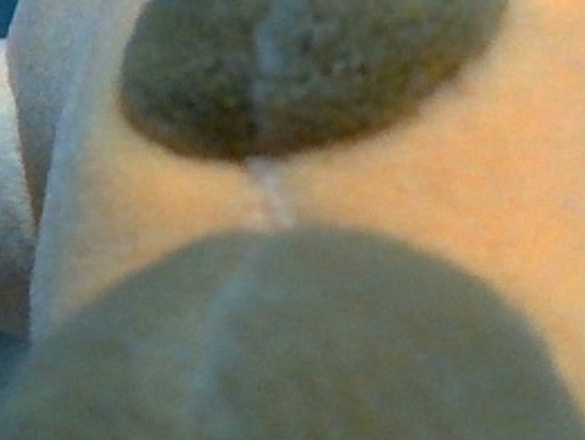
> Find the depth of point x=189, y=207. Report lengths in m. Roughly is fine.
0.07 metres
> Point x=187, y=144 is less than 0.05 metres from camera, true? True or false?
false
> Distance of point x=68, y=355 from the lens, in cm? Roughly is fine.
7 centimetres
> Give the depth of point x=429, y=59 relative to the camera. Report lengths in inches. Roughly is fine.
3 inches
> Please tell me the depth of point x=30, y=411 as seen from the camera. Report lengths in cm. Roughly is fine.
7 centimetres
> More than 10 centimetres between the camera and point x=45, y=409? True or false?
false
